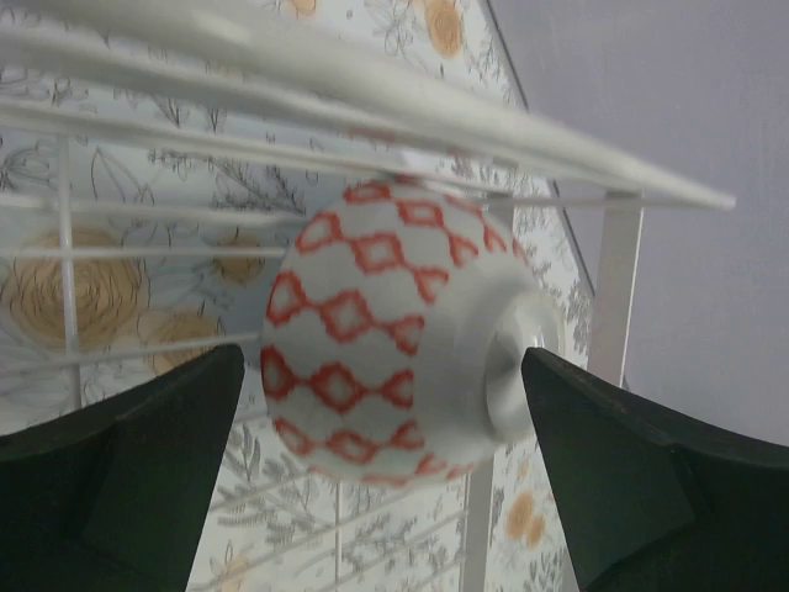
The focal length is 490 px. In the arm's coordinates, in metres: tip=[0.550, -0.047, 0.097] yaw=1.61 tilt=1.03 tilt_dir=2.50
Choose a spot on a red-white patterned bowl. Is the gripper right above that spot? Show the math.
Red-white patterned bowl: at (407, 311)
Spot straight below the gripper: (380, 358)
Offset right in the image ≈ -0.004 m
Offset up in the image ≈ 0.017 m
Image right, in the arm's axes = (cos(yaw), sin(yaw)) = (cos(1.61), sin(1.61)) = (-0.039, 0.999)
Image up, in the arm's axes = (-sin(yaw), cos(yaw)) = (-0.999, -0.039)
Move = offset right × image right + offset up × image up = -0.004 × (-0.039, 0.999) + 0.017 × (-0.999, -0.039) = (-0.017, -0.005) m
Target = tip + move = (0.550, -0.047) + (-0.017, -0.005) = (0.533, -0.052) m
Length of the move = √((-0.017)² + (-0.005)²) = 0.018 m
Lined up (within 0.02 m)? 0.018 < 0.02, so yes
